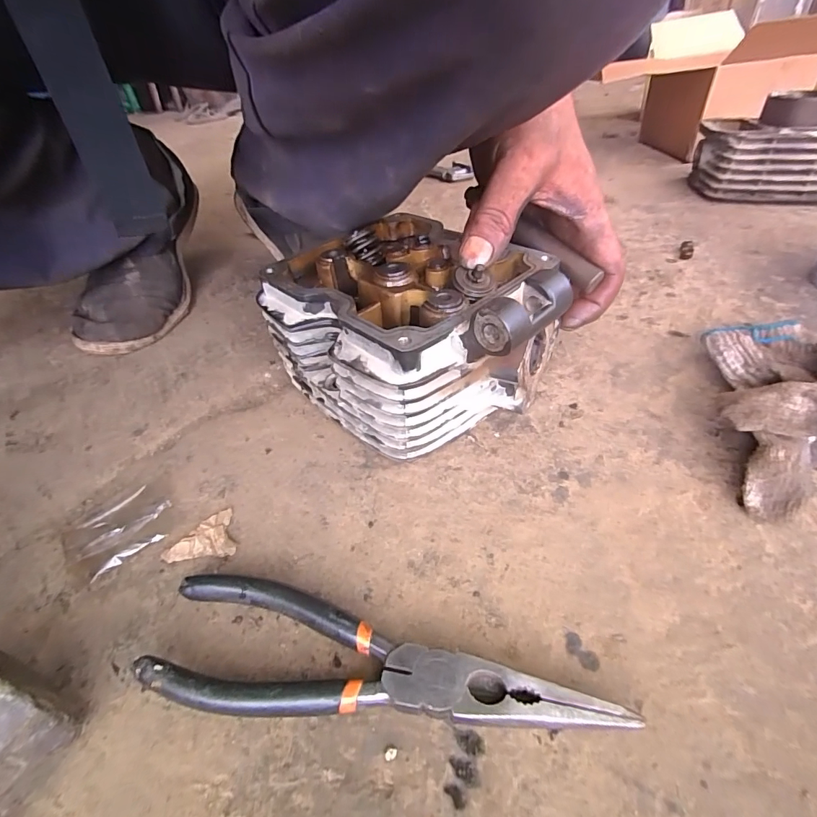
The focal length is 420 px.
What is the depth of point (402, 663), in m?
0.15
